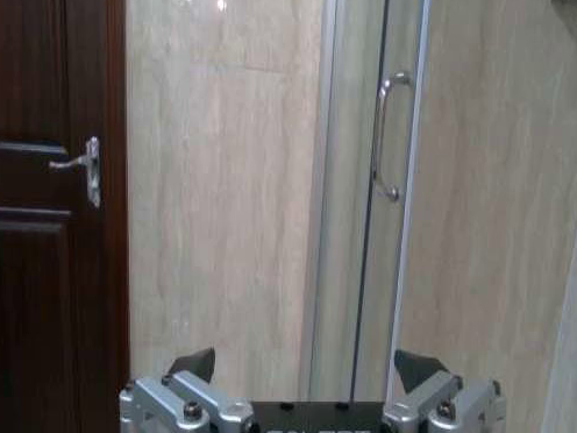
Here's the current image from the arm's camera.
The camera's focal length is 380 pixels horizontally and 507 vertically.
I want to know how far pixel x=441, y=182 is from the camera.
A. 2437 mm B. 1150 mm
B

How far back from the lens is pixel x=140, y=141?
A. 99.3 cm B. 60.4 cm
A

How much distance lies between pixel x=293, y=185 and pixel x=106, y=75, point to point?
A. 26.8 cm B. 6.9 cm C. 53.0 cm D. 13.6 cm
C

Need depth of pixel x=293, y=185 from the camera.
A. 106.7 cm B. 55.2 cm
A

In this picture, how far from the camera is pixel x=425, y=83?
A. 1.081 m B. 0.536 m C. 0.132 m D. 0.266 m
A

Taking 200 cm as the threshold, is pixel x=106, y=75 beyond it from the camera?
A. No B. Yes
A

